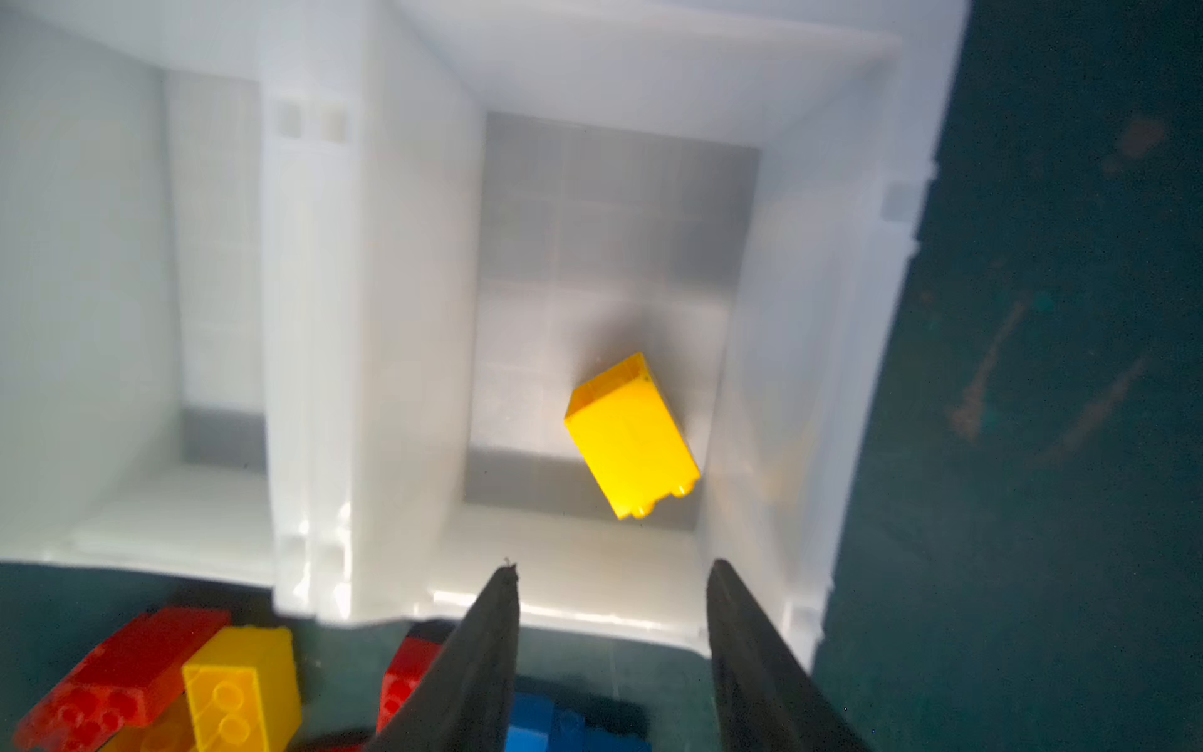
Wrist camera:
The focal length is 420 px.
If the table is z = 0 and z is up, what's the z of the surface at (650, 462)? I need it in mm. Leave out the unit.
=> 34
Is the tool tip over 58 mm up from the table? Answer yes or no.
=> yes
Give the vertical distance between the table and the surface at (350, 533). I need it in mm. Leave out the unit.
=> 78
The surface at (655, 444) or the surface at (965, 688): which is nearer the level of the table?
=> surface at (965, 688)
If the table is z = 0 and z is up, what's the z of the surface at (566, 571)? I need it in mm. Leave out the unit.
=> 35
